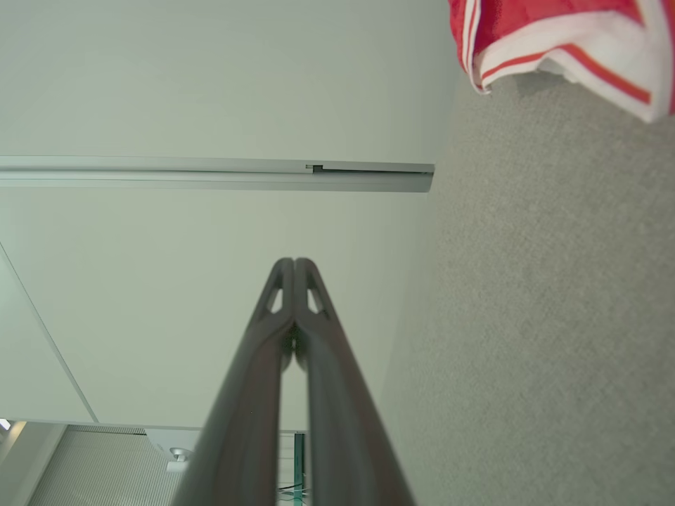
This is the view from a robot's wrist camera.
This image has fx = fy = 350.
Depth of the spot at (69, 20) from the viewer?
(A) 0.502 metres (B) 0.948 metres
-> A
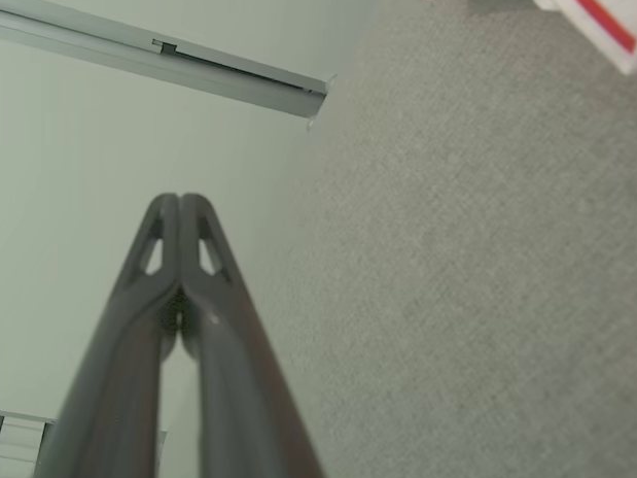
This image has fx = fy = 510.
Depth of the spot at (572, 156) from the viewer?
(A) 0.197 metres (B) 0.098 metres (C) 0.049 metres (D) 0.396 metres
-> A
